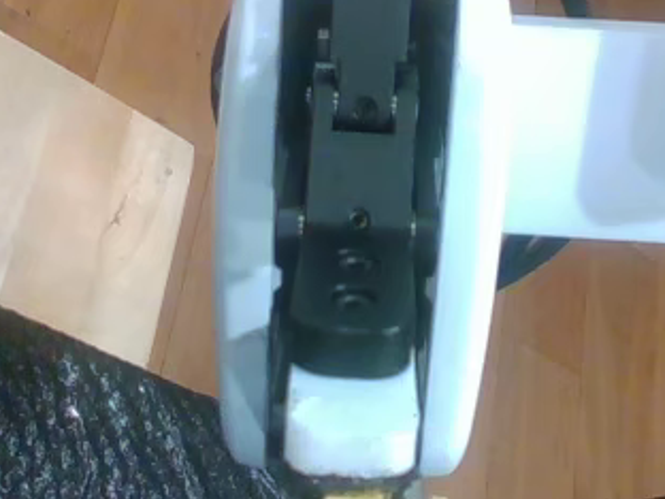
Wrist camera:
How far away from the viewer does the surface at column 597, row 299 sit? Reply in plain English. The distance from the camera to the surface at column 597, row 299 is 242.0 cm.
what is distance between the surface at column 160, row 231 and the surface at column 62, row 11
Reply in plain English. The straight-line distance between the surface at column 160, row 231 and the surface at column 62, row 11 is 114.4 cm.
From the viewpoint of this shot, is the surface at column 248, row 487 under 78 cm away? Yep
